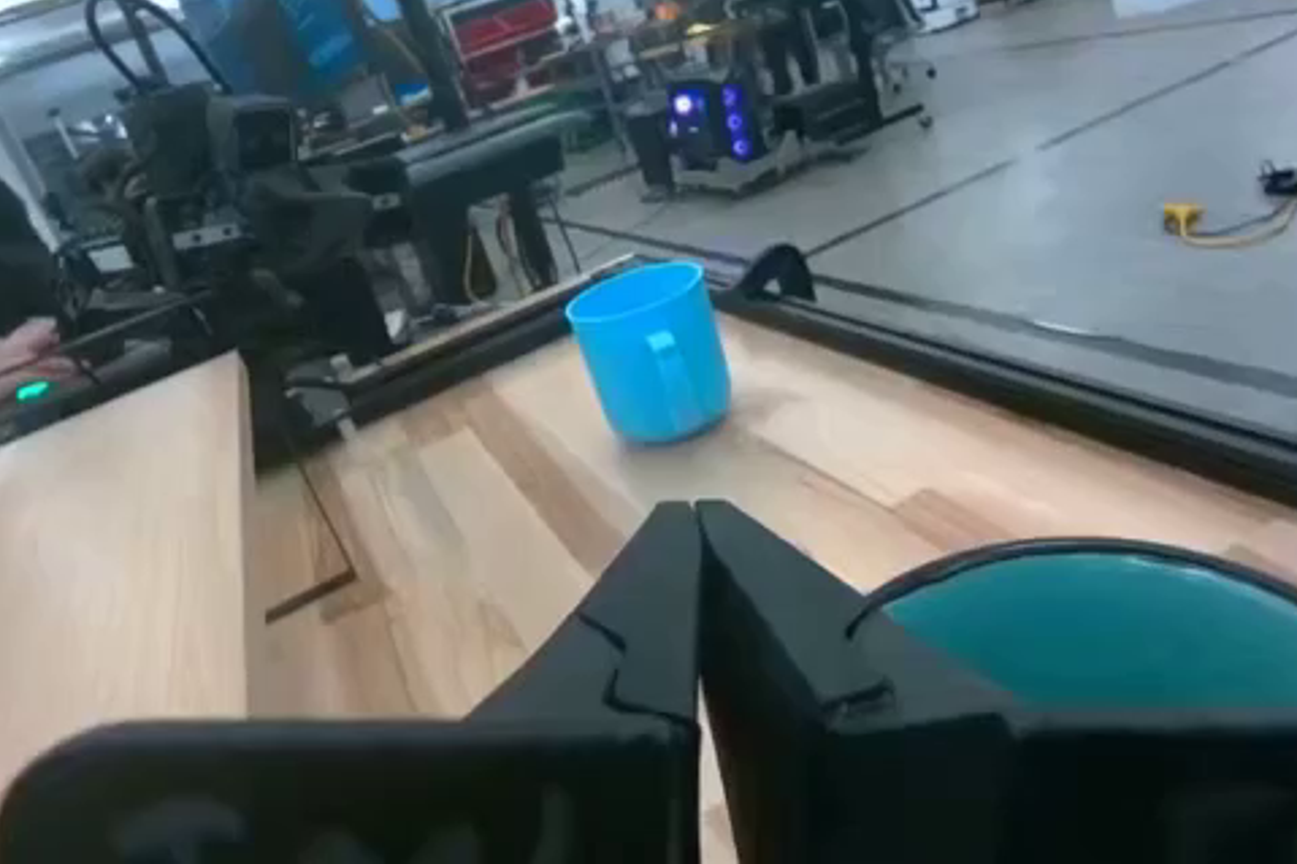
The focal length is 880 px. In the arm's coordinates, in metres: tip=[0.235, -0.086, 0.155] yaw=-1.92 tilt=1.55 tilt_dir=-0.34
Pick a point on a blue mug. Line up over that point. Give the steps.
Blue mug: pixel (640, 318)
Going straight down, the gripper lands: below the picture
Error right in the picture ≈ -0.015 m
Error up in the picture ≈ 0.371 m
Picture right, in the arm's axes = (cos(yaw), sin(yaw)) = (cos(-1.92), sin(-1.92)) = (-0.342, -0.940)
Picture up, in the arm's axes = (-sin(yaw), cos(yaw)) = (0.940, -0.342)
Move = error right × picture right + error up × picture up = -0.015 × (-0.342, -0.940) + 0.371 × (0.940, -0.342) = (0.354, -0.113) m
New position = tip + move = (0.235, -0.086) + (0.354, -0.113) = (0.589, -0.199) m
Length of the move = √(0.354² + (-0.113)²) = 0.372 m
Lined up before the move (within 0.02 m)? 0.372 ≥ 0.02, so no
